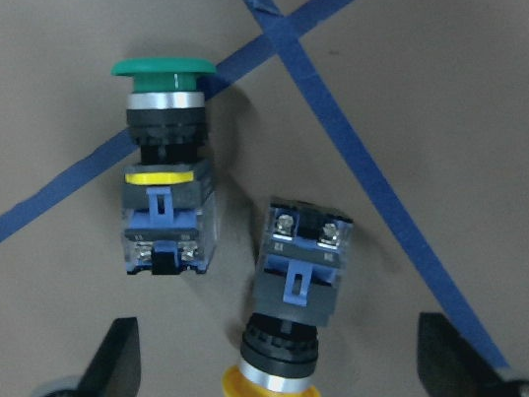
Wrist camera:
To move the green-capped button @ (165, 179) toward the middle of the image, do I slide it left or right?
right
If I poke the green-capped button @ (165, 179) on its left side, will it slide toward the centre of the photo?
yes
